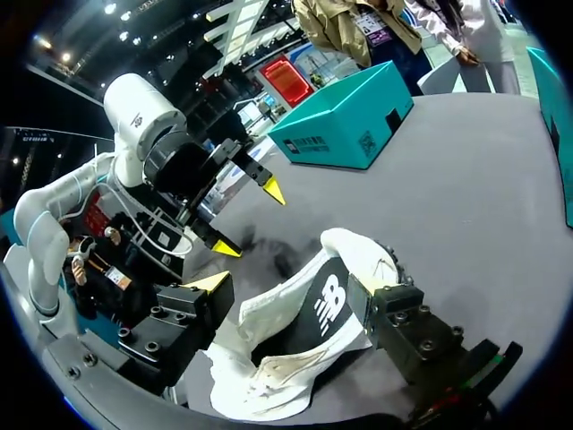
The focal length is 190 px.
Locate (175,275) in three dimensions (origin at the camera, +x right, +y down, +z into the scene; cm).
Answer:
(-123.0, 73.6, 165.4)

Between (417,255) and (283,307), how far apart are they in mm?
164

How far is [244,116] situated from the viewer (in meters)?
6.36

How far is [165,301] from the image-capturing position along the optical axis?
66 mm

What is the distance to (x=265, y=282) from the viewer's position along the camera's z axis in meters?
0.33

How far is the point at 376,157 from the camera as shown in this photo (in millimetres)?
366

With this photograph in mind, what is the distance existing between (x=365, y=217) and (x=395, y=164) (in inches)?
5.03

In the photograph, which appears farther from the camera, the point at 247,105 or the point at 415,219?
the point at 247,105

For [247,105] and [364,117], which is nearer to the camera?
[364,117]

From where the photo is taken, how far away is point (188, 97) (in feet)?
17.71

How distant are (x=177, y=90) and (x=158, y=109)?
745.7 centimetres

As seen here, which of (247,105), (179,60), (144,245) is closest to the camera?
(144,245)

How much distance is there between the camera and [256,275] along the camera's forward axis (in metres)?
0.36

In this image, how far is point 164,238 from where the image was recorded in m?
1.92

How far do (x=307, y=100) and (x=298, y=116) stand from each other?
3.03 inches

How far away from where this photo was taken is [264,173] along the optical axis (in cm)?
23.0

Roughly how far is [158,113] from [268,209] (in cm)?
39.1

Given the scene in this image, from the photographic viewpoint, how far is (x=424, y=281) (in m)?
0.16

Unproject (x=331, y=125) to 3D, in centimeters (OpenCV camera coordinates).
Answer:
(7.7, -15.1, 32.9)

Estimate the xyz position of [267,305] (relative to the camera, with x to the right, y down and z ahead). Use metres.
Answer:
(-0.023, 0.098, 0.167)

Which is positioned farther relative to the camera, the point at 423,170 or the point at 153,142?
the point at 423,170

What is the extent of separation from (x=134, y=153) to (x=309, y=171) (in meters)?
0.43

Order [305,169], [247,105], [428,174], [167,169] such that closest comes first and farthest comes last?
[167,169], [428,174], [305,169], [247,105]
